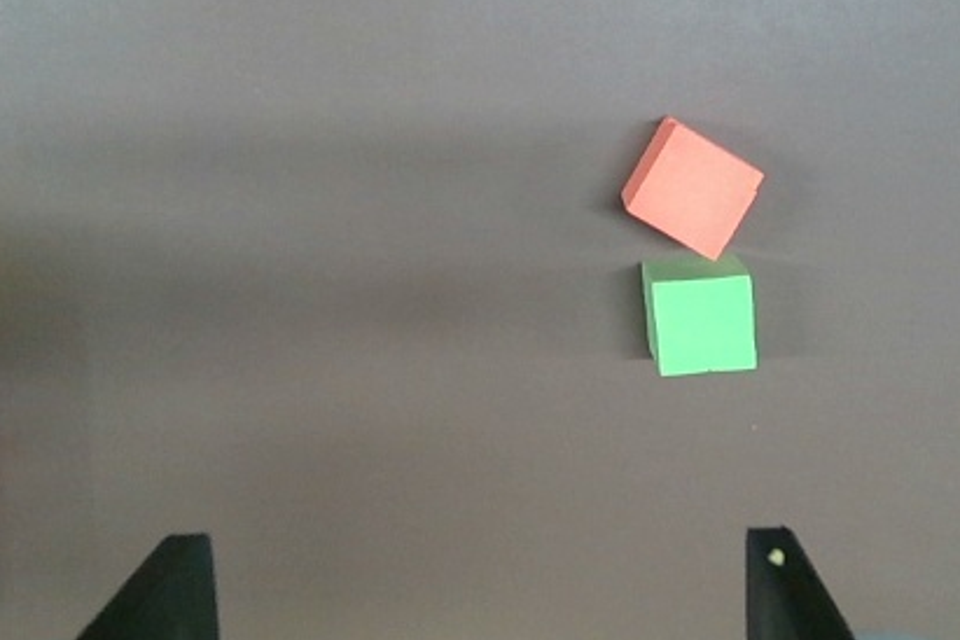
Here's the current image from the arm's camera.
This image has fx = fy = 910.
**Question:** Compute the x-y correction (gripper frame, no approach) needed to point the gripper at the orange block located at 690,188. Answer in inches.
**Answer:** right by 3.9, up by 1.3

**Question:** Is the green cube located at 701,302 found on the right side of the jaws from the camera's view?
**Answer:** Yes

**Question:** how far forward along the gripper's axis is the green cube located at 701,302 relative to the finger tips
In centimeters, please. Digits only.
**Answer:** 36.9

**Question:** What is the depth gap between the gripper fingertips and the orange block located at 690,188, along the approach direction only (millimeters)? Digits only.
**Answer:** 364

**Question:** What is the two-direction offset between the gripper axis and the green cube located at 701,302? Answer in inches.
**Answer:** right by 4.3, down by 1.4

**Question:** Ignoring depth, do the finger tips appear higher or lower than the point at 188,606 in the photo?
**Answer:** Higher

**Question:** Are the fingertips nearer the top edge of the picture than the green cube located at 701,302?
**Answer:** No

